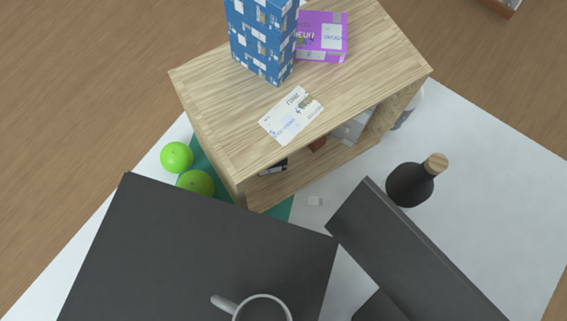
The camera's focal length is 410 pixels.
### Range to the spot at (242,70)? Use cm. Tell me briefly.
Roughly 62.2 cm from the viewpoint.

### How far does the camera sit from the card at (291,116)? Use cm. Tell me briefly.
Its depth is about 60.0 cm.

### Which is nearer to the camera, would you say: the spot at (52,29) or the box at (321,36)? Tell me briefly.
The box at (321,36) sits closer.

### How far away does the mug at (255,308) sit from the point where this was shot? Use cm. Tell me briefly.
Roughly 56.1 cm from the viewpoint.

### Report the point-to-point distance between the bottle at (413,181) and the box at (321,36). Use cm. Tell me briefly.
Somewhere around 27.4 cm.

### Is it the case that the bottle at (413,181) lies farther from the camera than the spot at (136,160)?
Nope

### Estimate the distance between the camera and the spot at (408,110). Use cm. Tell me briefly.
Roughly 83.0 cm from the viewpoint.

